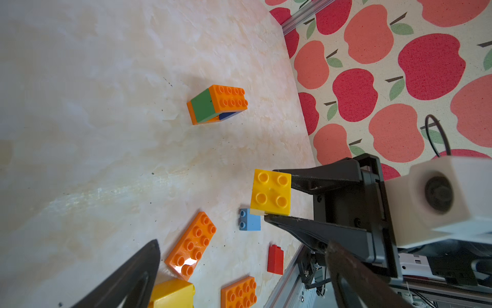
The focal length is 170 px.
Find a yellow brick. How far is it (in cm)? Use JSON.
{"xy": [270, 197], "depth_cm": 13.2}
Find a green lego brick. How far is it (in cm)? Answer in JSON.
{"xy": [202, 104], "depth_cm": 23.1}
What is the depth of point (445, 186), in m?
0.108
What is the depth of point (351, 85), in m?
0.659
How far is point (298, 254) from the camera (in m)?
0.418
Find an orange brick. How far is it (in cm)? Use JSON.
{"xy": [185, 256], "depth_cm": 18.9}
